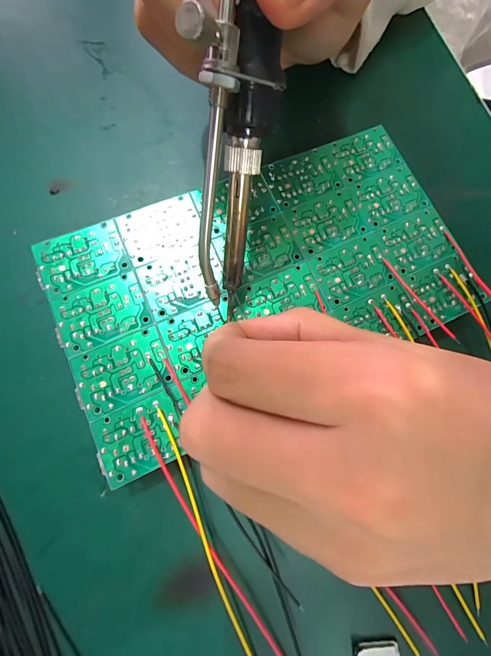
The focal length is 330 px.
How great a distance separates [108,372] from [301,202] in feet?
0.363

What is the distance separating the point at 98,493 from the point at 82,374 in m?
0.048

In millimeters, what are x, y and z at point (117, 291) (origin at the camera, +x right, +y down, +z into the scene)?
(-52, -16, 141)

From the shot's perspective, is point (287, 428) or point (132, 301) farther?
point (132, 301)

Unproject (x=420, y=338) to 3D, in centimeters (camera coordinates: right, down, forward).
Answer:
(7.7, 0.4, 13.8)

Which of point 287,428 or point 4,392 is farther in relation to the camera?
point 4,392

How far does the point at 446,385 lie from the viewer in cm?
7.1

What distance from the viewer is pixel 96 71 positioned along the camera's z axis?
0.175 meters

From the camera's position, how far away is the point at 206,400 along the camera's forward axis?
0.092 metres

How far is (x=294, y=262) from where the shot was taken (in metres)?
0.144

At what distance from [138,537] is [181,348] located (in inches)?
2.89

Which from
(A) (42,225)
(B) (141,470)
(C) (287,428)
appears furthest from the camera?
(A) (42,225)

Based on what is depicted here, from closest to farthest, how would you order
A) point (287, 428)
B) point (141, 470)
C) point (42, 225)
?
point (287, 428), point (141, 470), point (42, 225)

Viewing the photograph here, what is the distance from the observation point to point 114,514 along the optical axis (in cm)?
14.1

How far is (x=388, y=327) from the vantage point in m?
0.138

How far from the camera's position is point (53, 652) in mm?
133

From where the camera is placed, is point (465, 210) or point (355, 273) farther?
point (465, 210)

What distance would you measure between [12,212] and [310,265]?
0.467 ft

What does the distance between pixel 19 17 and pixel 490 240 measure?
292 millimetres

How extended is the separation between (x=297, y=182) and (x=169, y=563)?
167 mm

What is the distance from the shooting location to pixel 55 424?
0.479 feet

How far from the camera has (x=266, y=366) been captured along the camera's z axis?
0.083m

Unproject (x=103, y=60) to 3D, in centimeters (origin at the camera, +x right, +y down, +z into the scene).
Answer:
(-7.8, -14.9, 17.6)
